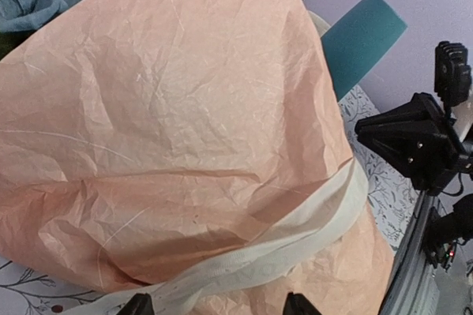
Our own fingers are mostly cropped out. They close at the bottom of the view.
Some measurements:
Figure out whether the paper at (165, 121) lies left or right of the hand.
left
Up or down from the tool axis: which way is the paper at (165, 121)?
up
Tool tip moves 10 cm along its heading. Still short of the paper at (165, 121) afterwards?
no
